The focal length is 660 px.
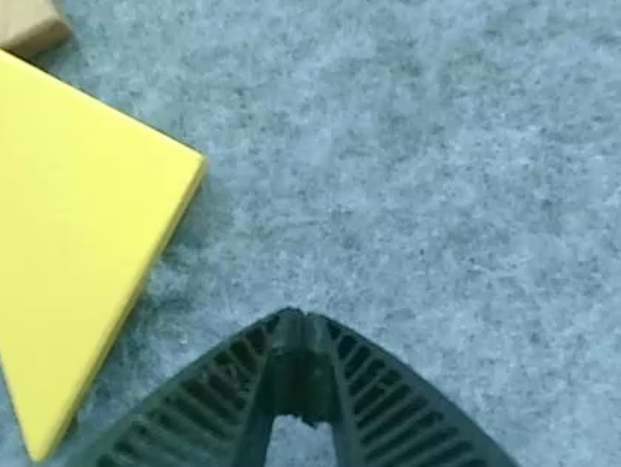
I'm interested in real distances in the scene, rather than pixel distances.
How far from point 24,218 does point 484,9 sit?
105 millimetres

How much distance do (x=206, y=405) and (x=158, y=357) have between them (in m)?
0.042

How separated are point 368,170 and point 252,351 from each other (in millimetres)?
49

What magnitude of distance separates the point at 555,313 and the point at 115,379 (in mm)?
91

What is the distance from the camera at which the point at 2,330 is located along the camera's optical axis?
135mm

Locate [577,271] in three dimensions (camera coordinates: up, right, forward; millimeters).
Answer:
(-8, 55, 133)

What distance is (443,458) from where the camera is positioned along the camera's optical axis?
0.090m

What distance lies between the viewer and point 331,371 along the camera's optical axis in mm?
109

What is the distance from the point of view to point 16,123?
0.137m

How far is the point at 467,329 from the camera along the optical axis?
0.135m

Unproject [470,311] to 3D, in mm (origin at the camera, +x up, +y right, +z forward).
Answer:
(-16, 33, 135)

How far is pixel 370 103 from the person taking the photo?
141mm

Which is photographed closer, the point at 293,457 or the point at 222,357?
the point at 222,357

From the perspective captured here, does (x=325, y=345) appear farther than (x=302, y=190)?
No

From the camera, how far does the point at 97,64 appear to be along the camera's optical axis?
15.0cm

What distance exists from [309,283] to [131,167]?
43 mm

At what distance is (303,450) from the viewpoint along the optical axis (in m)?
0.135

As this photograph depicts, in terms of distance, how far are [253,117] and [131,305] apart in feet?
0.153

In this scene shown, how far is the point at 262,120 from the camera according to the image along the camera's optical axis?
0.471 feet

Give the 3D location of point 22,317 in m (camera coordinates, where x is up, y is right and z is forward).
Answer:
(-0.016, -0.056, 0.134)

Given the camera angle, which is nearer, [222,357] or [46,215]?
[222,357]
